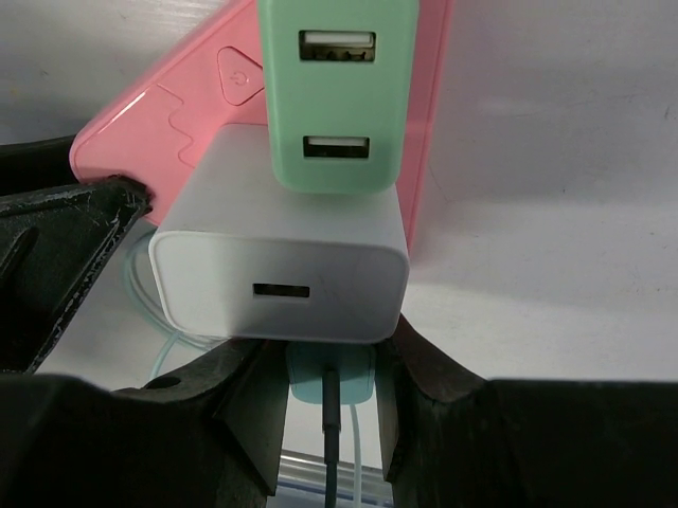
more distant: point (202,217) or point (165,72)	Point (165,72).
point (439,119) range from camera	13.7 centimeters.
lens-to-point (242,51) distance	11.2 centimeters.
